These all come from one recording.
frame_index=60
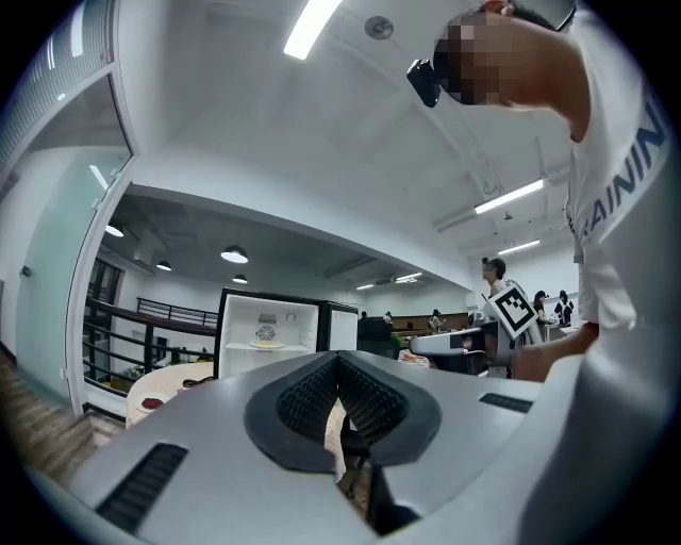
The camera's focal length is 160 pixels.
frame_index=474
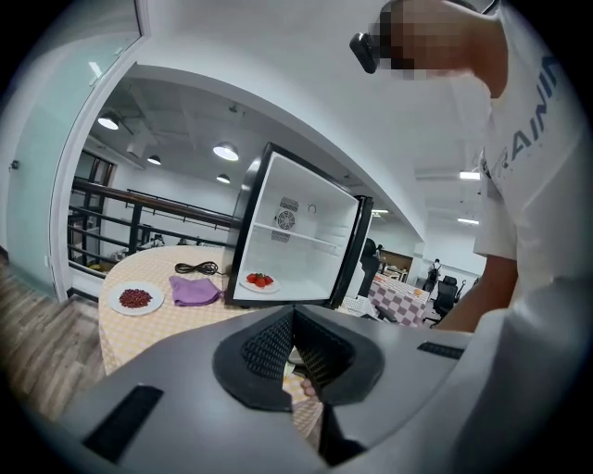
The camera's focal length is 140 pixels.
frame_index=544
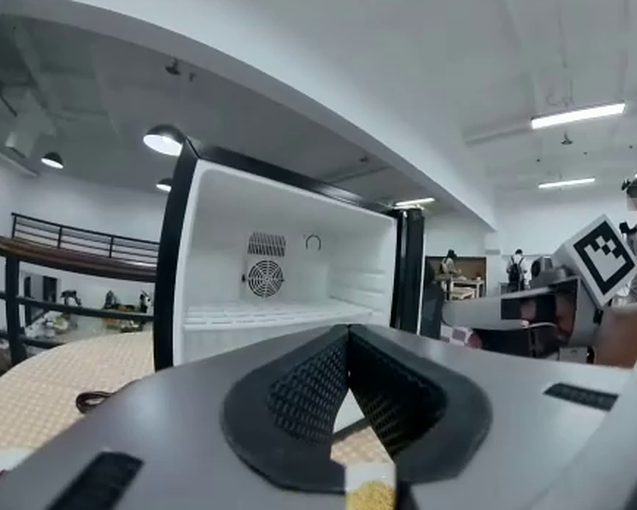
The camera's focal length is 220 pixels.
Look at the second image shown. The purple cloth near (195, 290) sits 0.4 m from the camera.
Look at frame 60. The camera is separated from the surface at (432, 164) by 2.2 m.
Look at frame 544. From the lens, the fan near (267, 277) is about 0.5 m away.
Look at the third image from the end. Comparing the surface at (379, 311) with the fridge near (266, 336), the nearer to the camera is the fridge near (266, 336).
